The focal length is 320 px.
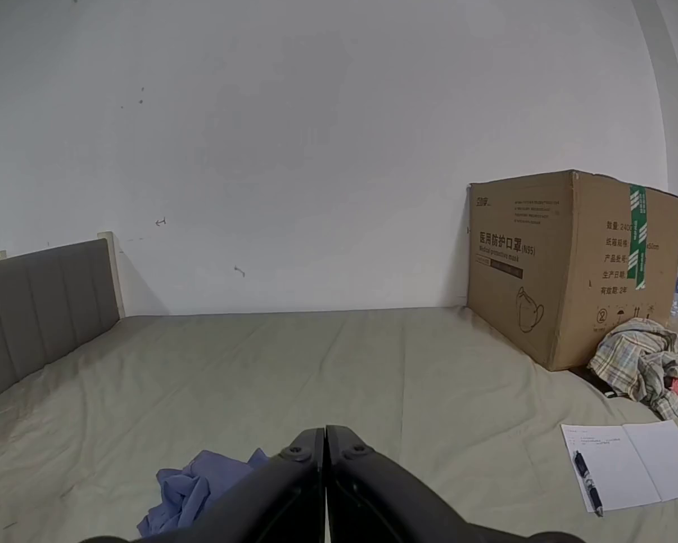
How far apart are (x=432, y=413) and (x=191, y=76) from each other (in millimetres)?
1436

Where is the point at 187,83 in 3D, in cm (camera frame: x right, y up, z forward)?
(-61.8, 78.9, 108.9)

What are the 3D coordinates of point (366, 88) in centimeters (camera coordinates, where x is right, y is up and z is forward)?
(10.9, 70.8, 110.9)

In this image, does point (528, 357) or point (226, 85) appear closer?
point (528, 357)

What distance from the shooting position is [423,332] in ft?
3.225

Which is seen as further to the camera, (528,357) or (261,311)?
(261,311)

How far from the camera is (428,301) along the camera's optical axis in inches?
50.06

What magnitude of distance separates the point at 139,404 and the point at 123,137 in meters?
1.155

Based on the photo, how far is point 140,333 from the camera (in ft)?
3.300

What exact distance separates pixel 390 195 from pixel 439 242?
27.0 centimetres

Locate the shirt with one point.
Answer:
(194, 489)

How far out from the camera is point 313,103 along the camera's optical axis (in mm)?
1122

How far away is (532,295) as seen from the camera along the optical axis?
79.1cm

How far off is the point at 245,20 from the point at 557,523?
1.715 meters

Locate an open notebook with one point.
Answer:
[637,461]

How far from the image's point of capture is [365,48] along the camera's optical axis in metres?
1.071

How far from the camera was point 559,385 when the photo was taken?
0.598m

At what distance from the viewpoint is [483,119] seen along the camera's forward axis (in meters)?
1.123

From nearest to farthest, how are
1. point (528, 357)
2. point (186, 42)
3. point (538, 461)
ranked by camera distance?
point (538, 461) → point (528, 357) → point (186, 42)
